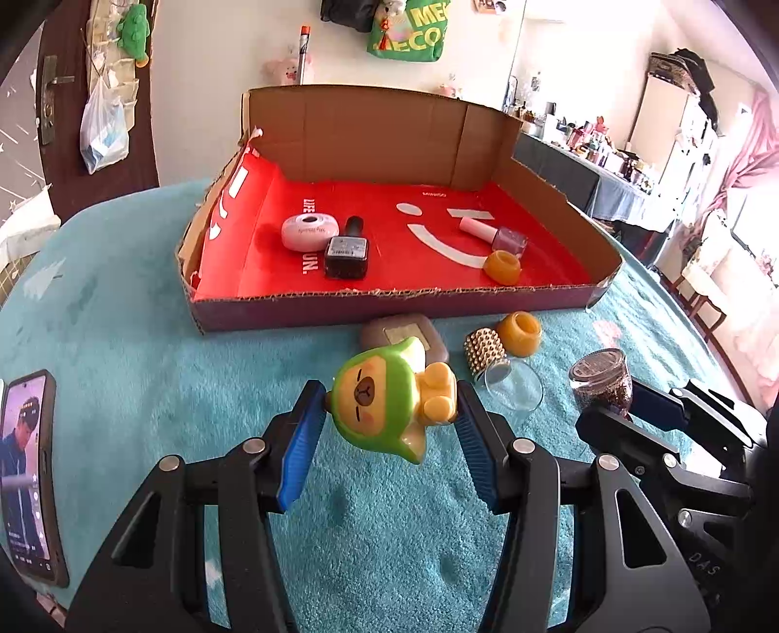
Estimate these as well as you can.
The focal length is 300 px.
Farther one, the cardboard tray at 390,305 or the pink-capped polish bottle at 497,234? Answer: That would be the pink-capped polish bottle.
Is it the gold studded ball at 482,348 or the amber cup at 503,266 that's closer to the camera? Answer: I'd say the gold studded ball.
To grasp the pink round case at 310,232, what opening width is needed? (Unit: mm) Answer: roughly 51 mm
Say how far the pink round case at 310,232 is from the amber cup at 503,266. (Unit: mm) Answer: Best guess: 174 mm.
